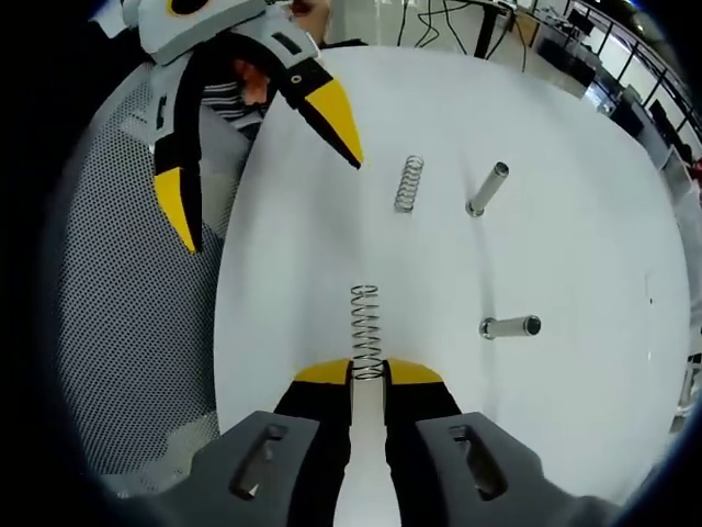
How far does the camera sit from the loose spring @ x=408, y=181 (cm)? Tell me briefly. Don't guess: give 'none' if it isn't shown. I'd estimate 19 cm.
